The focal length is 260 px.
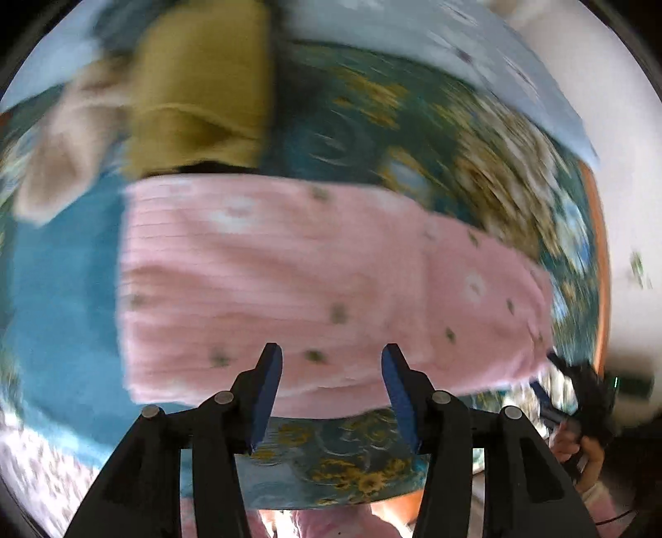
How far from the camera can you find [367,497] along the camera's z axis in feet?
0.85

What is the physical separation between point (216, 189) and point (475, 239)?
305mm

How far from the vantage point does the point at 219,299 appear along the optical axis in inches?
7.82

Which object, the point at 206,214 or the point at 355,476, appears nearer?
the point at 206,214

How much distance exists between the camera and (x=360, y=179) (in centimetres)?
30.0

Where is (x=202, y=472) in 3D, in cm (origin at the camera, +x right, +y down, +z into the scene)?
(-3.3, 4.9, 4.6)

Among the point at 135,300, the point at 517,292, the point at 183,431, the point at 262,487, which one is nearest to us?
the point at 183,431

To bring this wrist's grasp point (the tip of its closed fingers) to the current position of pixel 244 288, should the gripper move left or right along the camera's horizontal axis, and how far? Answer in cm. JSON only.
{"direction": "left", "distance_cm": 7.1}

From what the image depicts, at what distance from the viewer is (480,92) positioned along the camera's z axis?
1.219 feet

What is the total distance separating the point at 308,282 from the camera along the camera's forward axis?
219mm

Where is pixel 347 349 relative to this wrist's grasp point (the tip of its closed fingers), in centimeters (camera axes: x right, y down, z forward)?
(1.6, 2.4, 8.7)

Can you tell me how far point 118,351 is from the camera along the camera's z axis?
211mm

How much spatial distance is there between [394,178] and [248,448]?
32.9 cm

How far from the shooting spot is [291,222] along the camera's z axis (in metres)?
0.22

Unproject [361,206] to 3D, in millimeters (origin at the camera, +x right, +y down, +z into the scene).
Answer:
(31, -76, 247)

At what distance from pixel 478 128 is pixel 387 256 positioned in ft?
1.19

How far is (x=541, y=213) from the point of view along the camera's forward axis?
0.38 metres

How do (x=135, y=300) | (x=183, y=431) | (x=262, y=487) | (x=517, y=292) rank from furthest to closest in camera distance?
(x=517, y=292), (x=262, y=487), (x=135, y=300), (x=183, y=431)

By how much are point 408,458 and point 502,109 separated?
0.72m

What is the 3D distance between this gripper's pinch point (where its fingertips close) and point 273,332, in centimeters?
8.7

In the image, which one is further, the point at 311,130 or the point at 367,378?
the point at 311,130

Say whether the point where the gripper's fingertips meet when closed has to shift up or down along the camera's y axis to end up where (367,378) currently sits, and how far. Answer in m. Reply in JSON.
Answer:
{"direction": "down", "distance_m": 0.054}

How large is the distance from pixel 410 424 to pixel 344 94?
404 mm

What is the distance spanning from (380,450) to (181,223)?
0.35 metres

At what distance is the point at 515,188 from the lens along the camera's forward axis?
0.36m

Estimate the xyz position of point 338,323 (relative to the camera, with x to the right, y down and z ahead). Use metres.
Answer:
(0.007, 0.035, 0.220)
